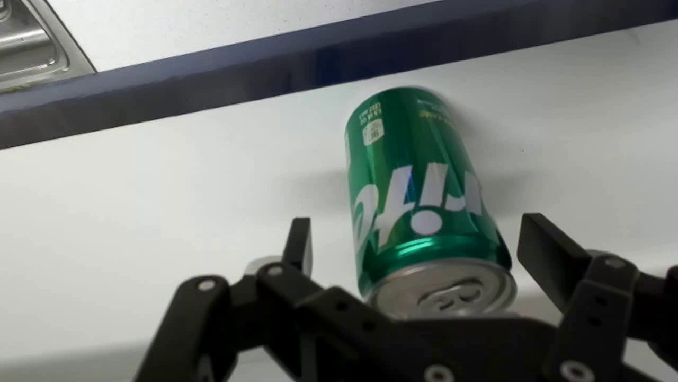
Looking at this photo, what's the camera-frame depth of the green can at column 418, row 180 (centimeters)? About 15.3 cm.
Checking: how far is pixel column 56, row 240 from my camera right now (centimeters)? About 26.3 cm.
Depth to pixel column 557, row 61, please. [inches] About 7.5 in.
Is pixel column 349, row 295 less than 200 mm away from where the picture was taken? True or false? True.
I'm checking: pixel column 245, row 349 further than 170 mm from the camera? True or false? False.
